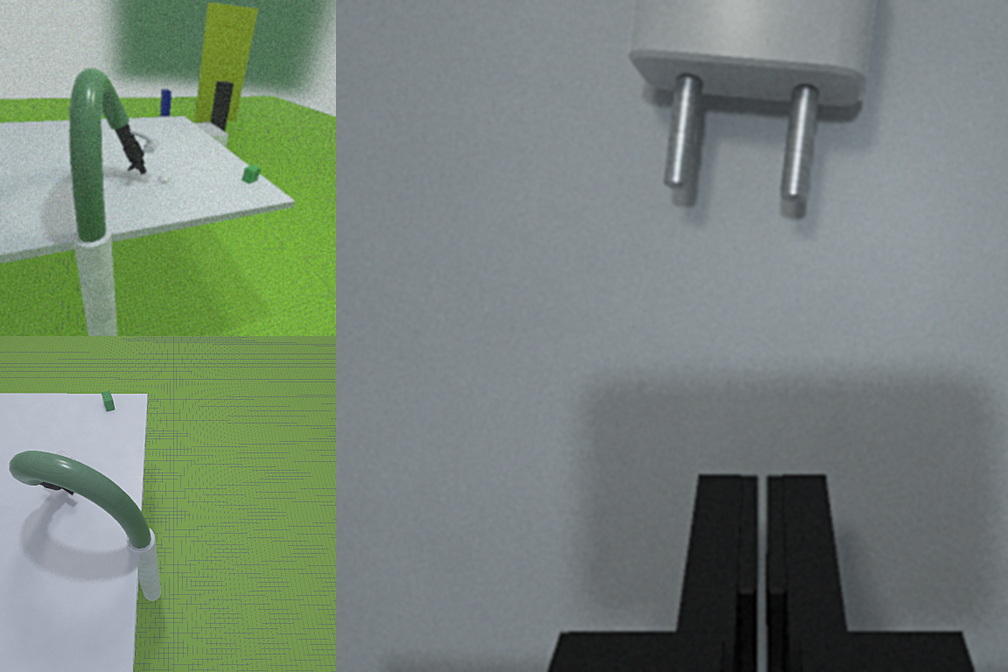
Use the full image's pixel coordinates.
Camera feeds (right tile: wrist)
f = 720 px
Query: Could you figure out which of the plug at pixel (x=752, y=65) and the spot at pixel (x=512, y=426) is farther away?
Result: spot at pixel (x=512, y=426)
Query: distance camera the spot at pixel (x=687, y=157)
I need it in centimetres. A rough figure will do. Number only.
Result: 12
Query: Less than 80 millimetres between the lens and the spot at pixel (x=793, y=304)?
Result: no
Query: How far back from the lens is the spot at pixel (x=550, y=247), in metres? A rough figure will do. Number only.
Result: 0.13
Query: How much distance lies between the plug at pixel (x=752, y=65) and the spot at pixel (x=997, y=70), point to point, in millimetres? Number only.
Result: 42
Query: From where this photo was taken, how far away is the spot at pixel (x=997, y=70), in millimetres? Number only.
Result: 114
